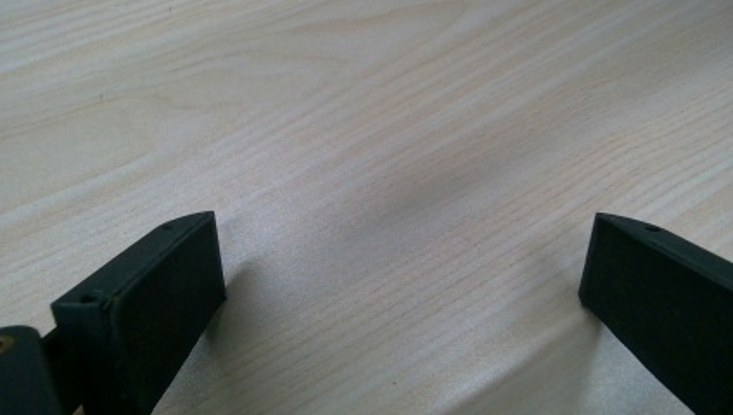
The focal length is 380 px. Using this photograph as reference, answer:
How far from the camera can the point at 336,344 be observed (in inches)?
3.66

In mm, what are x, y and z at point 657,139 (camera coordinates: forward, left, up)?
(119, -93, 22)

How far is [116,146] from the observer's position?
119 mm

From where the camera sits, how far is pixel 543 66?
133 mm

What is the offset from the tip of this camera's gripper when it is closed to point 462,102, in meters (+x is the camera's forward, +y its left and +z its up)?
(0.012, -0.023, 0.043)

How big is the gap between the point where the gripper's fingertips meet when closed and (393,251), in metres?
0.011

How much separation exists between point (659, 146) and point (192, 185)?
0.146 m

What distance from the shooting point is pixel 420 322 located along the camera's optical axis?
95mm

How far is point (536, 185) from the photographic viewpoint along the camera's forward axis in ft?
0.368

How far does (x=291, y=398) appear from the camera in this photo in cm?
8.8

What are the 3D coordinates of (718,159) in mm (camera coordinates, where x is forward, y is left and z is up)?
(115, -109, 15)

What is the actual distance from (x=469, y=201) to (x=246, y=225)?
65mm

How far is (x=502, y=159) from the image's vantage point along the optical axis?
4.58 inches

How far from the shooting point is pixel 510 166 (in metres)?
0.115

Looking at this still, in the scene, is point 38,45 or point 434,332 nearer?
point 434,332

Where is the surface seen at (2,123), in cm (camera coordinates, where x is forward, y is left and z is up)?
(12.3, 12.0, 2.8)

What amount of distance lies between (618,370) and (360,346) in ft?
0.205

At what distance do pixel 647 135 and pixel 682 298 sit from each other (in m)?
0.084

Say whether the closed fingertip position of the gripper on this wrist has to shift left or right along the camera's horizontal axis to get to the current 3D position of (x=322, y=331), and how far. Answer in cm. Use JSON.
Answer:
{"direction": "left", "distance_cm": 2.1}

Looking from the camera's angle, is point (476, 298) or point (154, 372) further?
point (476, 298)

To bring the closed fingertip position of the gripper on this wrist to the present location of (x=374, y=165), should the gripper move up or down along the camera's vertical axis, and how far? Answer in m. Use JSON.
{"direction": "up", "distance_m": 0.021}

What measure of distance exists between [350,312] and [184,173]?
66 mm

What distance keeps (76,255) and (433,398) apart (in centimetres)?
10.2

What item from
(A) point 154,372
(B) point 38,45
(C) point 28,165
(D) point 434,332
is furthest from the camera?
(B) point 38,45

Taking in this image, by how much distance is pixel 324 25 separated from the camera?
143mm

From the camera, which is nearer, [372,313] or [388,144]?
[372,313]

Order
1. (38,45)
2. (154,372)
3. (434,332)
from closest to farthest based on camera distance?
1. (154,372)
2. (434,332)
3. (38,45)
